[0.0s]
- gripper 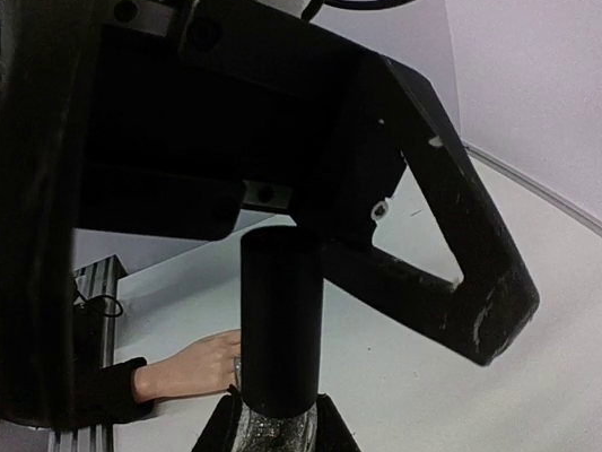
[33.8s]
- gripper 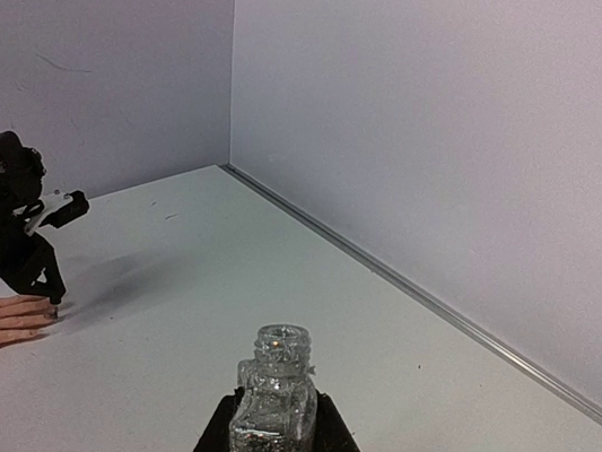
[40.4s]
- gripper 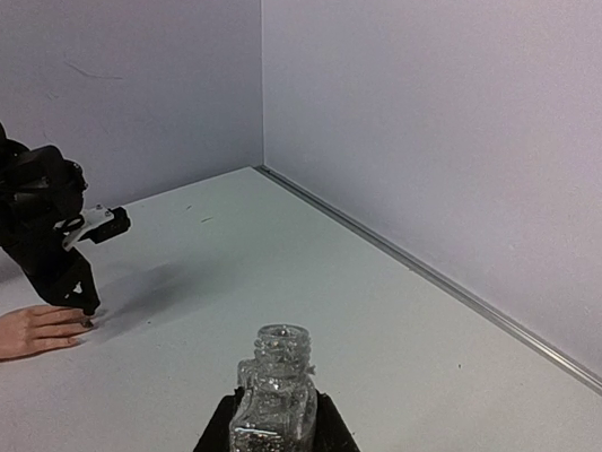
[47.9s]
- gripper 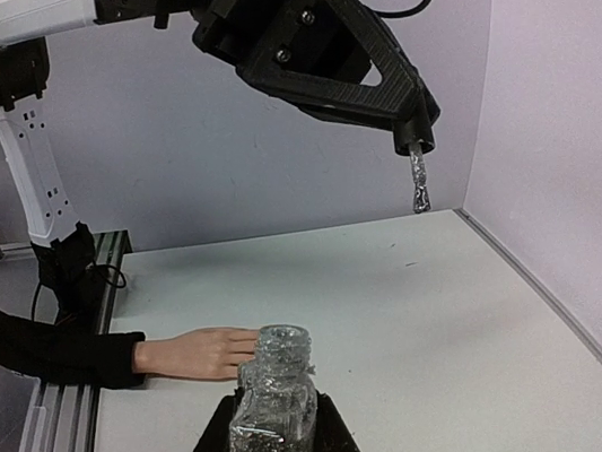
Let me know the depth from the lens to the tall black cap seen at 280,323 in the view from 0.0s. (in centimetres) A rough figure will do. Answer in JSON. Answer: {"value_cm": 8}
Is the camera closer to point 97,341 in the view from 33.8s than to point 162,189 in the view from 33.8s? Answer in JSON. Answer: {"value": true}
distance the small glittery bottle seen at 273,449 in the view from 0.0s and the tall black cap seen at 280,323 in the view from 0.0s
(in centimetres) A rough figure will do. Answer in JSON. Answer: {"value_cm": 3}
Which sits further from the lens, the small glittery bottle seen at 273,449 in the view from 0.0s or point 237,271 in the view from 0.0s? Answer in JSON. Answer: {"value": "point 237,271 in the view from 0.0s"}
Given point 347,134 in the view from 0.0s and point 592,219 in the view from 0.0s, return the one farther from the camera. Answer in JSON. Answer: {"value": "point 592,219 in the view from 0.0s"}
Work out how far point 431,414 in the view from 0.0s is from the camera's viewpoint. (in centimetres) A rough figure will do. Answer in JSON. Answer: {"value_cm": 34}
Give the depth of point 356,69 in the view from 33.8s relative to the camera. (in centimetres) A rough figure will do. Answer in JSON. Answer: {"value_cm": 57}
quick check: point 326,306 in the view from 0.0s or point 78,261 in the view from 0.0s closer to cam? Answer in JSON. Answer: {"value": "point 326,306 in the view from 0.0s"}
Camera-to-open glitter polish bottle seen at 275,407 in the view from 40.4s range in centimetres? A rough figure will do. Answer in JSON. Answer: {"value_cm": 8}
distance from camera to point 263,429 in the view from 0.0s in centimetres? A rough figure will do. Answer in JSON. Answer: {"value_cm": 7}
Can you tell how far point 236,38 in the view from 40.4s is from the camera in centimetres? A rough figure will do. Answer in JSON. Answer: {"value_cm": 75}
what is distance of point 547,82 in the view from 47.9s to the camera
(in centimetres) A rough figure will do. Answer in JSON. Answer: {"value_cm": 55}
